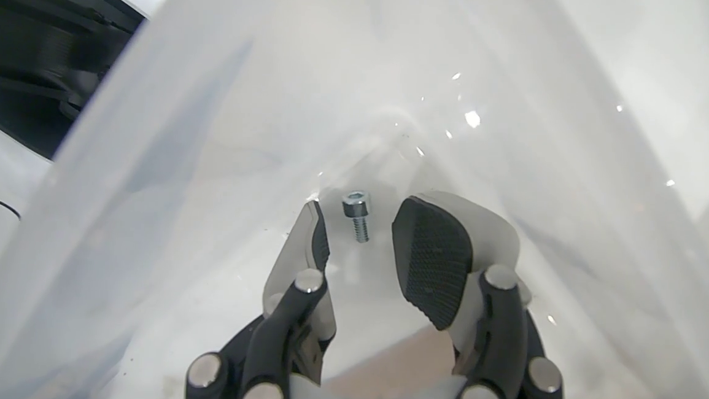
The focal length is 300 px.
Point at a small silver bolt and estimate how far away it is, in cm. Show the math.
Pixel: (358, 216)
Edges: (354, 191), (358, 241)
Apparent size = √((358 - 354)² + (241 - 191)²) = 50 px
Physical size ≈ 2.0 cm
Depth = focal length × physical size / apparent size = 300 × 2.0 / 50 = 12.0 cm
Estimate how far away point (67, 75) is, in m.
0.48
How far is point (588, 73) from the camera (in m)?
0.10
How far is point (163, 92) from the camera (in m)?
0.12
